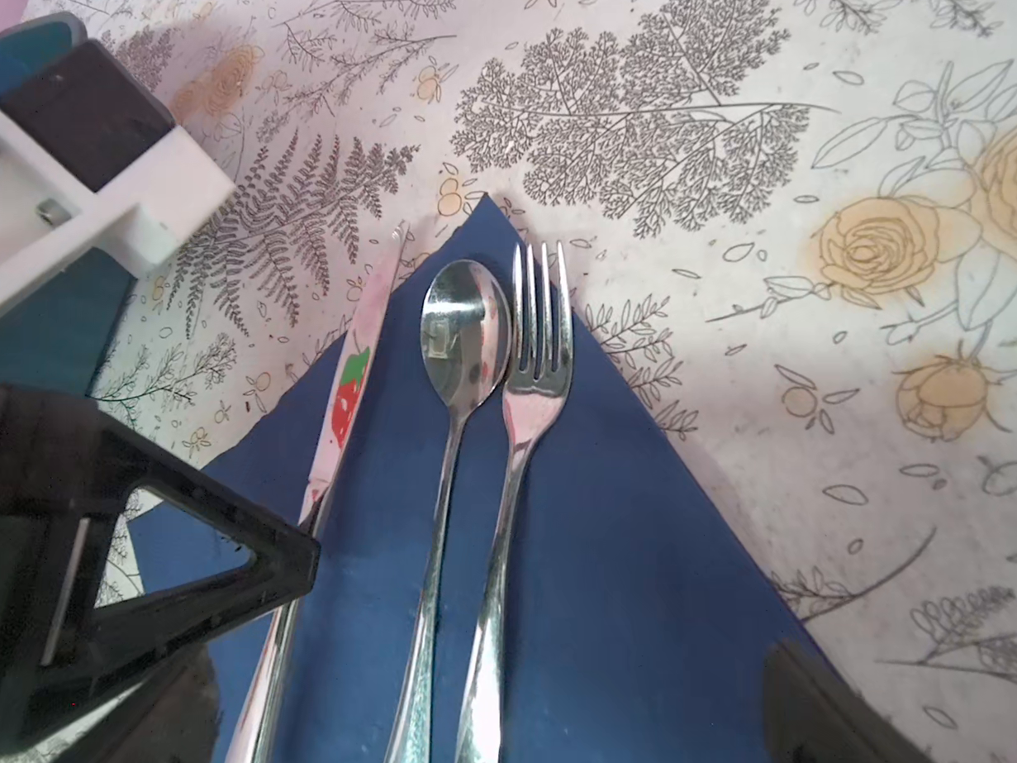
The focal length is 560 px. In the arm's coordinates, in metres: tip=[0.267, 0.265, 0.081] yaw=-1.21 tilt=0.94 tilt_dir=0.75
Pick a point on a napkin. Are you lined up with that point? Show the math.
Napkin: pixel (649, 615)
Going straight down, the gripper lands at: (596, 647)
Error right in the picture ~ 0.015 m
Error up in the picture ~ 0.007 m
Picture right, in the arm's axes = (cos(yaw), sin(yaw)) = (cos(-1.21), sin(-1.21)) = (0.353, -0.936)
Picture up, in the arm's axes = (-sin(yaw), cos(yaw)) = (0.936, 0.353)
Move = error right * picture right + error up * picture up = 0.015 * (0.353, -0.936) + 0.007 * (0.936, 0.353) = (0.012, -0.012) m
Goal = tip + move = (0.267, 0.265) + (0.012, -0.012) = (0.279, 0.253) m
Distance to move = sqrt(0.012**2 + (-0.012)**2) = 0.017 m
Lined up (within 0.02 m)? 0.017 < 0.02, so yes
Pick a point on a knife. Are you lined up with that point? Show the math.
Knife: pixel (247, 760)
Going straight down, the gripper lands at: (596, 647)
Error right in the picture ~ -0.116 m
Error up in the picture ~ -0.032 m
Picture right, in the arm's axes = (cos(yaw), sin(yaw)) = (cos(-1.21), sin(-1.21)) = (0.353, -0.936)
Picture up, in the arm's axes = (-sin(yaw), cos(yaw)) = (0.936, 0.353)
Move = error right * picture right + error up * picture up = -0.116 * (0.353, -0.936) + (-0.032) * (0.936, 0.353) = (-0.071, 0.097) m
Goal = tip + move = (0.267, 0.265) + (-0.071, 0.097) = (0.196, 0.362) m
Distance to move = sqrt((-0.071)**2 + 0.097**2) = 0.120 m
Lined up (within 0.02 m)? 0.120 >= 0.02, so no
